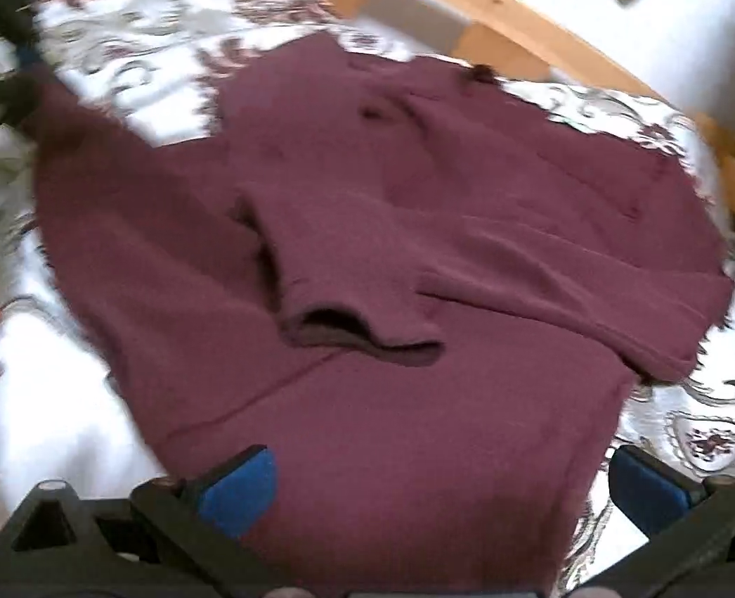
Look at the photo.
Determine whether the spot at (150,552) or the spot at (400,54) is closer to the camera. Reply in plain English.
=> The spot at (150,552) is closer.
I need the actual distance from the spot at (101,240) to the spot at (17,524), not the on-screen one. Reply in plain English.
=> I get 17.4cm.
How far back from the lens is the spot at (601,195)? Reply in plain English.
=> I'd estimate 42.8cm.
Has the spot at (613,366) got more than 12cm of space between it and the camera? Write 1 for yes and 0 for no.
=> 1
